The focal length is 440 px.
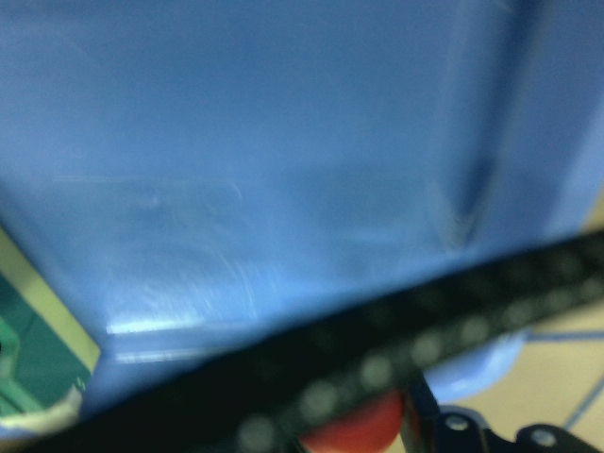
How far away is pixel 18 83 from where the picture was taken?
137 mm

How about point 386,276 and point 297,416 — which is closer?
point 297,416

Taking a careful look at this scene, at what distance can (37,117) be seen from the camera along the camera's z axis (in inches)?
5.76

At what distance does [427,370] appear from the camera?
91mm

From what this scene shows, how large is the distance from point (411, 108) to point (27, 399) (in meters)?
0.206

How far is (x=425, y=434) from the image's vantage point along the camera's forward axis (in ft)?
0.365

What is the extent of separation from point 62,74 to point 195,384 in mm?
112

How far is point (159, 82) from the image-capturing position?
0.461 ft

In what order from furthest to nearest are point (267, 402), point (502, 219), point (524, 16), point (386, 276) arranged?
point (386, 276), point (502, 219), point (524, 16), point (267, 402)

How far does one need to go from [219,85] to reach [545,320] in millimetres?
114

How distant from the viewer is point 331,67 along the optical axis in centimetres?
14.1

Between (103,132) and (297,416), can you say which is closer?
(297,416)

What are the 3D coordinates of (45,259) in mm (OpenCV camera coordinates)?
(-117, 15, 195)

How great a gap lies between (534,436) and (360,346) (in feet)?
0.184

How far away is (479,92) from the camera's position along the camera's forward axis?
0.489 feet

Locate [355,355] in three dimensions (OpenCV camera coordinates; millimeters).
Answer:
(8, 24, 82)

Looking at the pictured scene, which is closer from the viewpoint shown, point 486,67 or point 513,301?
point 513,301

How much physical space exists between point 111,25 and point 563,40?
0.438ft

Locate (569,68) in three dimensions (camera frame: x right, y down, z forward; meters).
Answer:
(0.080, -0.048, 0.135)

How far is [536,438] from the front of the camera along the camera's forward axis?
0.104 metres

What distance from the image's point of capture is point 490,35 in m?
0.136

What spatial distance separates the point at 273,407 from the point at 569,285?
69mm

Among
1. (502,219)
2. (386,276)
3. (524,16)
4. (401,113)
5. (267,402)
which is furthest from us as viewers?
(386,276)
